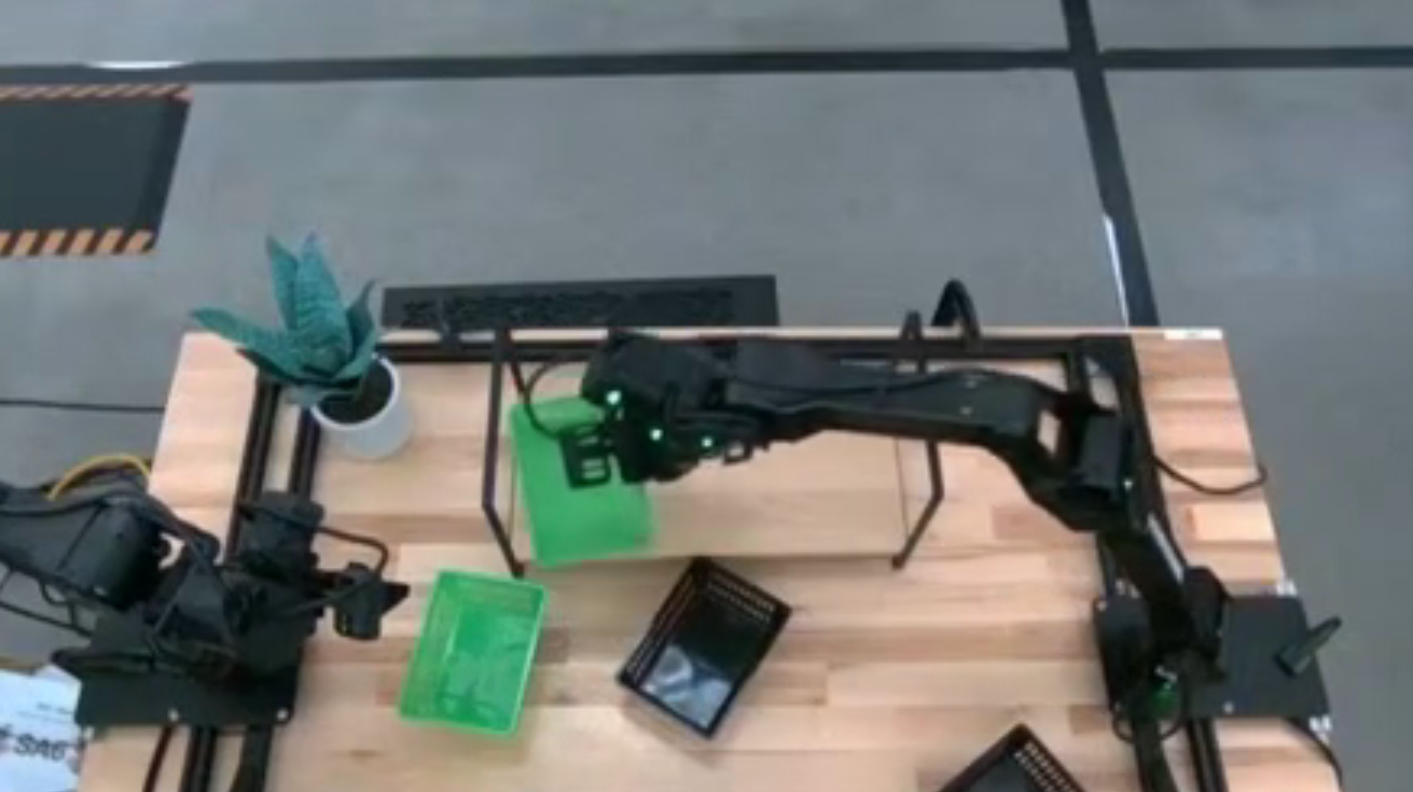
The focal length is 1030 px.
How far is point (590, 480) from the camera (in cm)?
87.9
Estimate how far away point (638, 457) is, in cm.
91.4
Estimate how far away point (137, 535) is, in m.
0.716
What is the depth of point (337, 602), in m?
0.814
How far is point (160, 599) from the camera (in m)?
0.718
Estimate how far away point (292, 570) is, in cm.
81.7
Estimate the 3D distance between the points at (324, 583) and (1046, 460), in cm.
56.9
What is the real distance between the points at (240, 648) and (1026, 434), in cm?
56.0
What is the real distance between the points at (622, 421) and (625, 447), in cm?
4.1
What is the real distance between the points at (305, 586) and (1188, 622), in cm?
74.0
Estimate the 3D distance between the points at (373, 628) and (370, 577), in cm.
4.1
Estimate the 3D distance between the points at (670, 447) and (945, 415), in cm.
24.0
